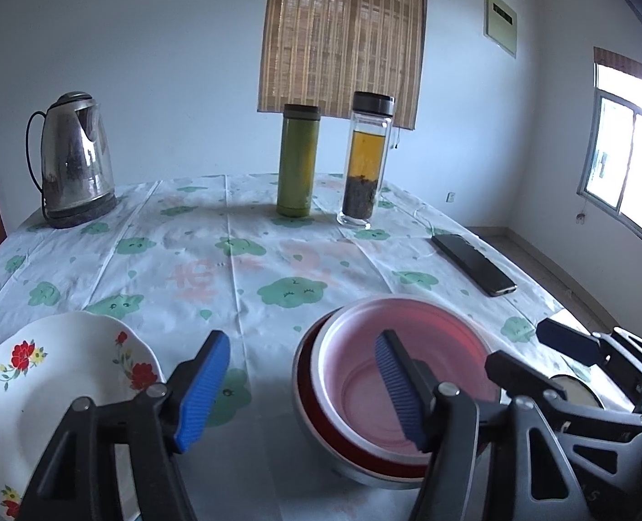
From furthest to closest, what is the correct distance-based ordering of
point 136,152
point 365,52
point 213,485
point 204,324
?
point 365,52 > point 136,152 > point 204,324 > point 213,485

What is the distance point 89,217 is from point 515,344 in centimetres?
67.0

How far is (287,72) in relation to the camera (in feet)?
4.751

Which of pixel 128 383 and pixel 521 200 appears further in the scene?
pixel 521 200

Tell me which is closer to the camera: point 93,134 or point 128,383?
point 128,383

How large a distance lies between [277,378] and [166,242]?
254 mm

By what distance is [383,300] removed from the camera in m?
0.184

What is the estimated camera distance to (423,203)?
634 mm

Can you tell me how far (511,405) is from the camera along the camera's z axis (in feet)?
0.216

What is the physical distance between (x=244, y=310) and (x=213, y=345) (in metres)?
0.155

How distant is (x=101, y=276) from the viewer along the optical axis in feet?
0.832

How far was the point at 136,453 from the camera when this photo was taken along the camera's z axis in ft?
0.141

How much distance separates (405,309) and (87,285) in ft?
1.084

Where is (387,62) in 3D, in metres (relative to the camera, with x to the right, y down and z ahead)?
(0.501, -1.404, 1.568)

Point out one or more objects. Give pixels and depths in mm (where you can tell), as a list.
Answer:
- black phone (473, 265): 382 mm
- pink bowl (359, 385): 177 mm
- glass tea bottle (364, 163)
- steel kettle (75, 163): 324 mm
- cloud-print tablecloth (237, 262): 315 mm
- red-lined steel bowl (332, 444): 105 mm

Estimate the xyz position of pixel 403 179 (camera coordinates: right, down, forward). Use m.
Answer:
(0.669, -0.651, 2.096)

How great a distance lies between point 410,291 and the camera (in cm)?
30.8

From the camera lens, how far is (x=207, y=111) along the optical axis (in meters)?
1.381
